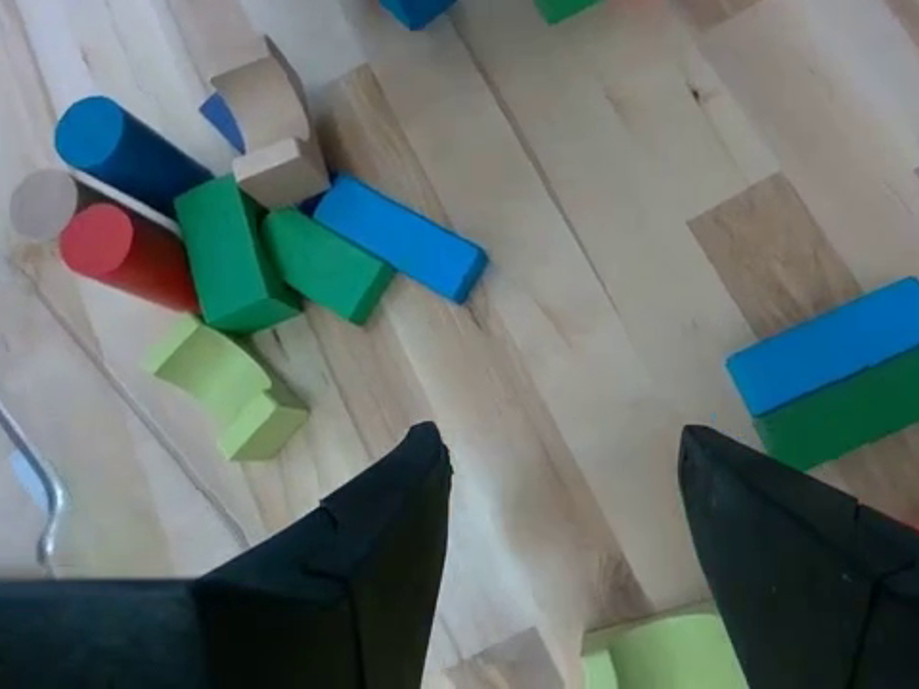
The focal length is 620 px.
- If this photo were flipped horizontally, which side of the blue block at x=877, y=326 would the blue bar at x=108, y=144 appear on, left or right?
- Right.
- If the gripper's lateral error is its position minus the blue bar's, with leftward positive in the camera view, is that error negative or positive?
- Negative.
